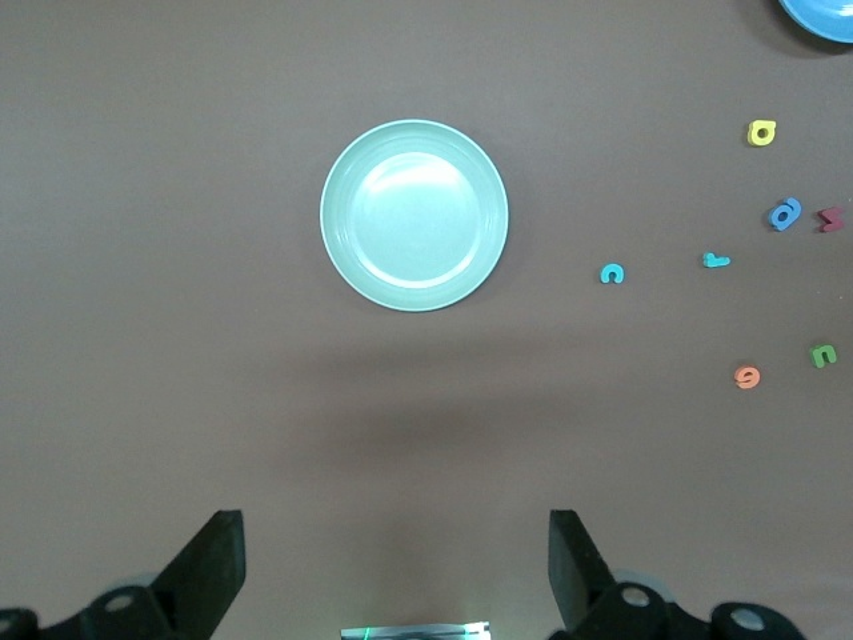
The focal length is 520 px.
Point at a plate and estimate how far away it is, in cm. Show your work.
Position in the image: (413, 206)
Opposite edges: (413, 120), (413, 311)
Span in the image = 311 - 120 = 191 px
Physical span ≈ 19.7 cm
Depth = focal length × physical span / span in the image = 520 × 19.7 / 191 = 53.6 cm
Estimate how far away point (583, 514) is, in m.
0.631
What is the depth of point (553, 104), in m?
0.541
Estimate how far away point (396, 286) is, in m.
0.570
